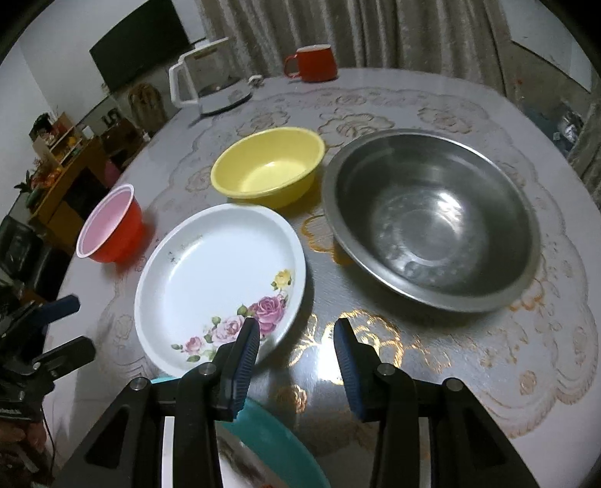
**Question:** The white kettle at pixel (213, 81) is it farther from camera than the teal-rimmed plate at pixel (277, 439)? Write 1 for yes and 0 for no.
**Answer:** 1

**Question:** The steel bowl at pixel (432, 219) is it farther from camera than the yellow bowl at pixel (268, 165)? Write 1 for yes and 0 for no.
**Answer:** 0

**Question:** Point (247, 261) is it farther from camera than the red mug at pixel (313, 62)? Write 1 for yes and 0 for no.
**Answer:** 0

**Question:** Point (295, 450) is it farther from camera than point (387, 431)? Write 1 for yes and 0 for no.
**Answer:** 1

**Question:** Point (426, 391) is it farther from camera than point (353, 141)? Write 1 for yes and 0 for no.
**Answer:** 0

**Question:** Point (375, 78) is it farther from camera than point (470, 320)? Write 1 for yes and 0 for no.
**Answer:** 1

